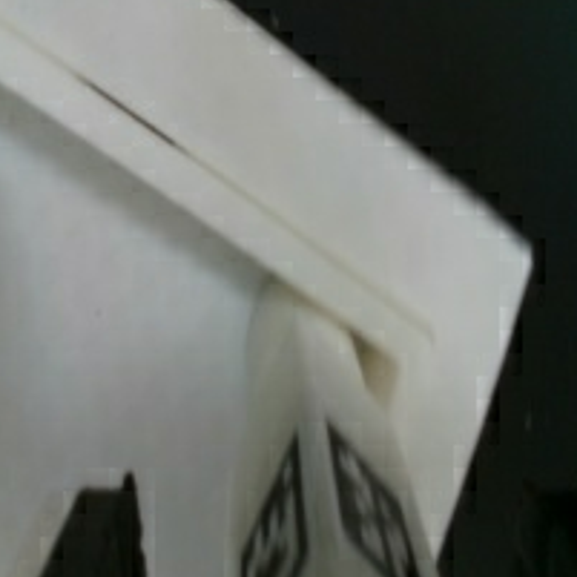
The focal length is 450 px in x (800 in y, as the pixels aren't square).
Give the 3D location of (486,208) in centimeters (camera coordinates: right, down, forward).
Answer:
(6.5, -1.5, 14.7)

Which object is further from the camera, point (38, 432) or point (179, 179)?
point (38, 432)

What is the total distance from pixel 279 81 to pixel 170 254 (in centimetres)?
5.2

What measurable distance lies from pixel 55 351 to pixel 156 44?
0.234 ft

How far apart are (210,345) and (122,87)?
5.7 cm

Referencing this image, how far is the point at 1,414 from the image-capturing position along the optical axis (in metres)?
0.145

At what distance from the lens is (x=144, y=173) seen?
0.108m

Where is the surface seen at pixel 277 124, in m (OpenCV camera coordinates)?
(-0.003, -0.022, 0.109)

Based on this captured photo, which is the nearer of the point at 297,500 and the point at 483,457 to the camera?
the point at 297,500

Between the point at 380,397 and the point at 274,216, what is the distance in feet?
0.140

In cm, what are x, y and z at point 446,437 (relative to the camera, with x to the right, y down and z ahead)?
(4.5, 2.4, 12.8)

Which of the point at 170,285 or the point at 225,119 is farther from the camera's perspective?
the point at 170,285

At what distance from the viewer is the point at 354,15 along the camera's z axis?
0.133m

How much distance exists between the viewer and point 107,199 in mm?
135

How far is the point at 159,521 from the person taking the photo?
15.7cm

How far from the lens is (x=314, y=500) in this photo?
7.9 centimetres

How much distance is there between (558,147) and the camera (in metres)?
0.145

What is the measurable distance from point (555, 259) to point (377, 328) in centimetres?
7.5

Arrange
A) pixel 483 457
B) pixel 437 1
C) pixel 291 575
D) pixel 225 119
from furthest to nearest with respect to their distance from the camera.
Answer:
pixel 483 457 → pixel 437 1 → pixel 225 119 → pixel 291 575

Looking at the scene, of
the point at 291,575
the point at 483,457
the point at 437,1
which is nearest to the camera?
the point at 291,575

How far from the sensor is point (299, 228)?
0.114 metres

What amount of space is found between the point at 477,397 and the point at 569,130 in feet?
0.203

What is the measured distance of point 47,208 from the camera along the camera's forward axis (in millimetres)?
134
